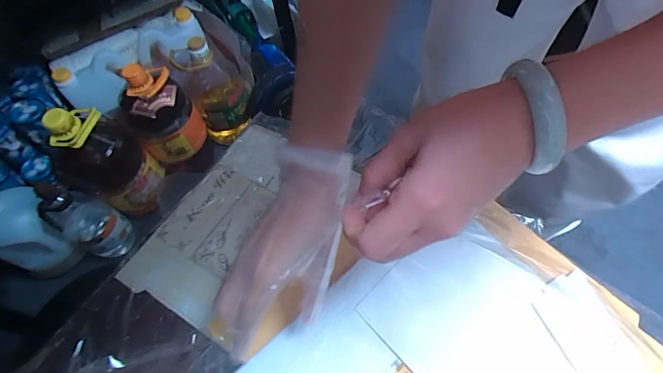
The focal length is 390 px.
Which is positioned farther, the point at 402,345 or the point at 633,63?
the point at 402,345

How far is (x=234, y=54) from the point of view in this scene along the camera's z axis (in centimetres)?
114.6

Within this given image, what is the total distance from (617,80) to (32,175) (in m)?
1.361

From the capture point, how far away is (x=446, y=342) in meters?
0.383

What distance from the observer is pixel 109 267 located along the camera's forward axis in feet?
3.980

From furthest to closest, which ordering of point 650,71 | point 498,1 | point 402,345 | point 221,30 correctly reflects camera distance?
point 221,30, point 498,1, point 402,345, point 650,71

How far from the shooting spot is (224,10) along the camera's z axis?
3.927 ft

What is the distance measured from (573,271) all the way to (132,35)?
4.030ft

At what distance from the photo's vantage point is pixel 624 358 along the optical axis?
0.405 meters

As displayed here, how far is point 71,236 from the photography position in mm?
1145

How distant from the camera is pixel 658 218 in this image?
103.6 cm

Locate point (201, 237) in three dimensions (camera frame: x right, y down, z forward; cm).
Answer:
(-16.5, 6.5, 48.9)

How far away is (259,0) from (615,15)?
1132 mm

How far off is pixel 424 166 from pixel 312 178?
11.4cm

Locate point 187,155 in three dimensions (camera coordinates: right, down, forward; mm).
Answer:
(-431, -94, 1160)

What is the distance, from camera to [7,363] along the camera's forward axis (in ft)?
3.142

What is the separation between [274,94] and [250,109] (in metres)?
0.090

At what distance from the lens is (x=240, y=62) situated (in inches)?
45.32

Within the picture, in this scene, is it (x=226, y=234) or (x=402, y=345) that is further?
(x=226, y=234)

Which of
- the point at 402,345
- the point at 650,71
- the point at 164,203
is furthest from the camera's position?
the point at 164,203

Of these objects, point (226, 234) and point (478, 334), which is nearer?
point (478, 334)

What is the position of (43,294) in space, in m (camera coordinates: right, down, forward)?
(-0.784, 0.293, 1.050)

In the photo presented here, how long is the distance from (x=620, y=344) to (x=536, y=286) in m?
0.107
